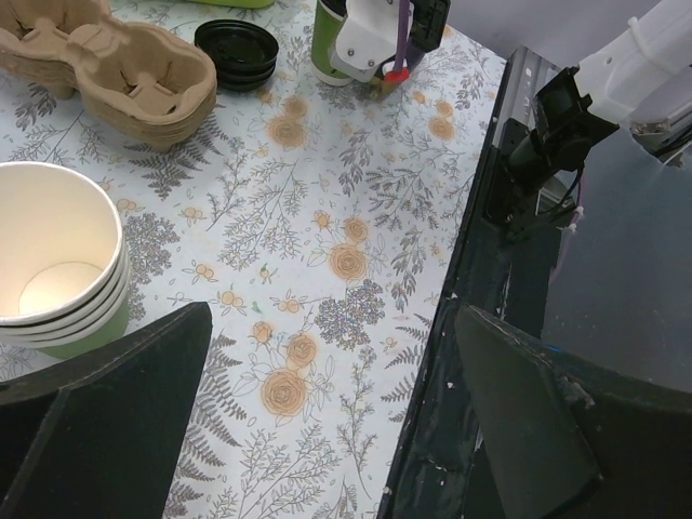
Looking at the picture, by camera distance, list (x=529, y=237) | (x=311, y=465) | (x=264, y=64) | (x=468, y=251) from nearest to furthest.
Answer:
(x=311, y=465), (x=264, y=64), (x=468, y=251), (x=529, y=237)

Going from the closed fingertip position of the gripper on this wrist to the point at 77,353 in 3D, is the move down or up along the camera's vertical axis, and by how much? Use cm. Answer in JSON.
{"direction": "down", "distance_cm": 4.5}

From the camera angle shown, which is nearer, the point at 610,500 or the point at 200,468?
the point at 610,500

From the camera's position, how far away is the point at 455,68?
25.36 inches

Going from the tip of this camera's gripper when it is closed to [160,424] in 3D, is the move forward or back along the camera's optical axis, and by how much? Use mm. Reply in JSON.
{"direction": "back", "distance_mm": 41}

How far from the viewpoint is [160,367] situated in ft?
0.357

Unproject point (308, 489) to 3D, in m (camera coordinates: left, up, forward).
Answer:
(0.024, -0.185, 0.344)

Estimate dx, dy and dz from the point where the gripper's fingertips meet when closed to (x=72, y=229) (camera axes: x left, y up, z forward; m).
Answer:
(0.169, 0.040, 0.121)

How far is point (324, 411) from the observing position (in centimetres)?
37.4

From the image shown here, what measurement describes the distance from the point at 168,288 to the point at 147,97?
0.192m

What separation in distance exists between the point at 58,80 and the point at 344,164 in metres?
0.288

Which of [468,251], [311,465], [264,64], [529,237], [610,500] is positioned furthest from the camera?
[529,237]

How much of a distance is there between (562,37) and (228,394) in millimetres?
751

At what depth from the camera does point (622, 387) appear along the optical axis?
2.99 inches

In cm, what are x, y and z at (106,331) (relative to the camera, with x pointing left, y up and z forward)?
(15.5, -4.5, 28.2)

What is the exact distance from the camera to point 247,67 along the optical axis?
18.08 inches

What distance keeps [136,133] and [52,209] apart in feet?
0.489

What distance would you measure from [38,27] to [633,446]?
0.544 meters

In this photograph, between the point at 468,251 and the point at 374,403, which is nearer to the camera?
the point at 374,403

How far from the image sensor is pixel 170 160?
42.7cm

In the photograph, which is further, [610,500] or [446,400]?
[446,400]

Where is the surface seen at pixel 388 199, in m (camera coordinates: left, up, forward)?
(-0.060, 0.075, 0.495)

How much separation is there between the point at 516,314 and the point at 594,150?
0.365m

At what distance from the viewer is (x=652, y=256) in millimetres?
612

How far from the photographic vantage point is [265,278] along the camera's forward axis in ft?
1.337

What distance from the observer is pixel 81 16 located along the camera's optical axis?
1.316ft

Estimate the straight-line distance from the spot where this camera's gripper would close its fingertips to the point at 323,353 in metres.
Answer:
0.255
